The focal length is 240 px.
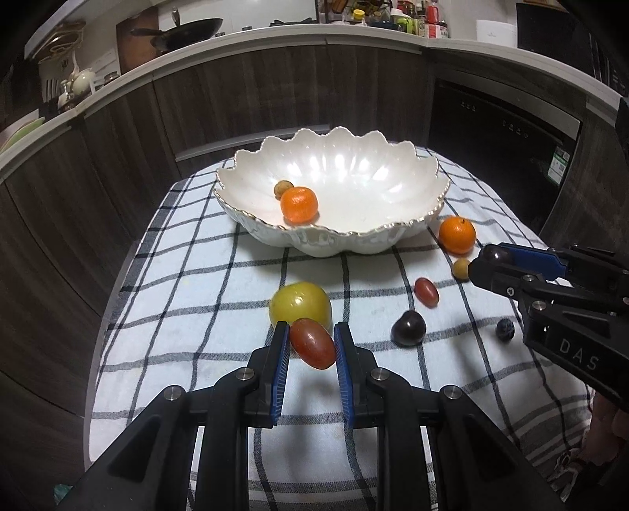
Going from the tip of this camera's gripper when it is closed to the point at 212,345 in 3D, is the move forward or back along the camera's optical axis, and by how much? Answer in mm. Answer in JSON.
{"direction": "forward", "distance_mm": 58}

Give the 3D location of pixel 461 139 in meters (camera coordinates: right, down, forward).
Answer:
(0.498, -0.427, 0.609)

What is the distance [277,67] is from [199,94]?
0.890ft

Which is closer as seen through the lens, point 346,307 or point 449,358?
point 449,358

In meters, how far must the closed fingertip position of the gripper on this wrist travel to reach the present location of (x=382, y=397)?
0.07

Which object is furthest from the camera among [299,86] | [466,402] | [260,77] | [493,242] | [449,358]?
[299,86]

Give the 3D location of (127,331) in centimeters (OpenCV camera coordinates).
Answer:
(-19.5, 6.7, 19.5)

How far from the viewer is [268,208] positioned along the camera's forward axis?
0.31 metres

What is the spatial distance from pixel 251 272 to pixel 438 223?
23.9 centimetres

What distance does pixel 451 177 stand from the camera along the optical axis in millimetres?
362

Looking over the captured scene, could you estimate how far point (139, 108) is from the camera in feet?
1.77

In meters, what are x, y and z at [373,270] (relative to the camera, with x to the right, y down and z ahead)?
(0.062, 0.003, 0.238)

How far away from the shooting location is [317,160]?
36.7cm

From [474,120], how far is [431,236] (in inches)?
23.39

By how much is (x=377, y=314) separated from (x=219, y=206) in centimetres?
26.8

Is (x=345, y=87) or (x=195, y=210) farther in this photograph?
(x=345, y=87)

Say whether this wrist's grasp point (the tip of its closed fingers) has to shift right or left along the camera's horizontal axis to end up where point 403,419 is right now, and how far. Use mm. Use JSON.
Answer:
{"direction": "right", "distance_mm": 25}

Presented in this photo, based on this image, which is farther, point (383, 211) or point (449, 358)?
point (383, 211)

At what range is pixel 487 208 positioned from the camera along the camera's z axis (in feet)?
0.96

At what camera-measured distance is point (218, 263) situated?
255mm

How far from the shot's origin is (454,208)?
0.981 feet

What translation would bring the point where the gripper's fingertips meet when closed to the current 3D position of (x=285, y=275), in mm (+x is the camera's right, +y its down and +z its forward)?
(-26, -27, 110)

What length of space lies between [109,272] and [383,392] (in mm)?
1101

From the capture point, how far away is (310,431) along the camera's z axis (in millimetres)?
139

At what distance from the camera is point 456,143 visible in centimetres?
64.0

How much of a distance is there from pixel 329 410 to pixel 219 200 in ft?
0.70

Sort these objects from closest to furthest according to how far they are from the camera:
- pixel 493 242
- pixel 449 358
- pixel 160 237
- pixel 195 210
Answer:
pixel 449 358, pixel 493 242, pixel 160 237, pixel 195 210
